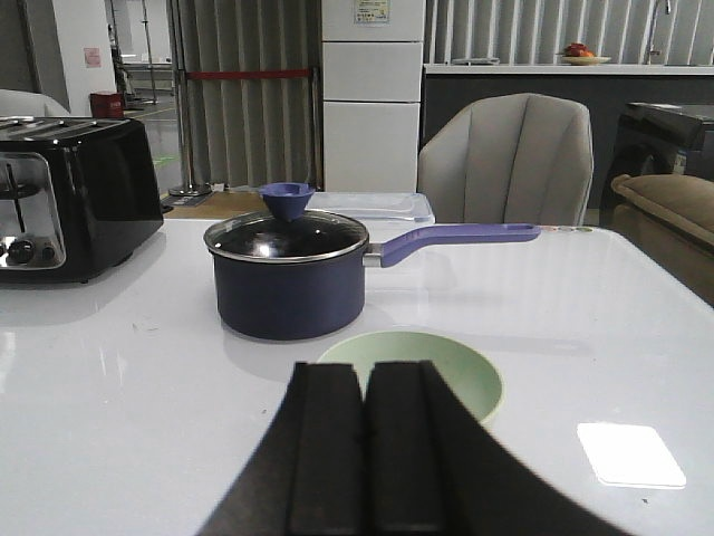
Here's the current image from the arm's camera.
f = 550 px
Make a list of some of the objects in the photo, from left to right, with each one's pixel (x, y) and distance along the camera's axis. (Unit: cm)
black toaster: [78, 197]; 64.0 cm
dark blue saucepan: [280, 277]; 52.2 cm
light green bowl: [474, 381]; 41.8 cm
beige upholstered chair: [515, 158]; 157.1 cm
brown cushion: [686, 202]; 141.4 cm

